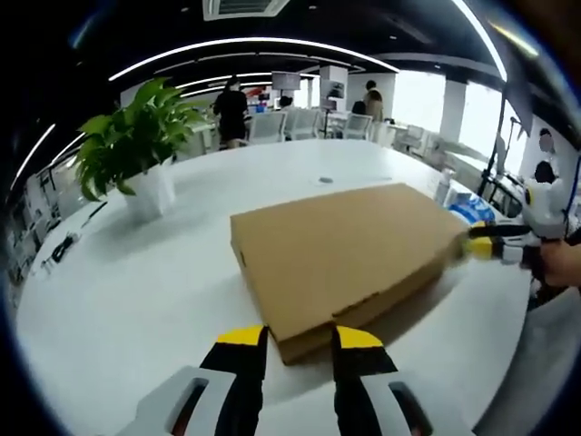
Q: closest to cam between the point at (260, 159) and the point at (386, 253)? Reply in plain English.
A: It's the point at (386, 253).
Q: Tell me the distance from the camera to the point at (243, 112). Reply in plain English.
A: Roughly 2.13 m from the viewpoint.
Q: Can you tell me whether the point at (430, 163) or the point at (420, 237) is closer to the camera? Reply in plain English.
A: The point at (420, 237), I think.
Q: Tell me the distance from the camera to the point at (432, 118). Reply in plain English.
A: It's about 3.21 m away.
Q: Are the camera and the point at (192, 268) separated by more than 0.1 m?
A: yes
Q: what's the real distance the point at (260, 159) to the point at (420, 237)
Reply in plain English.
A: Straight line: 0.65 m.
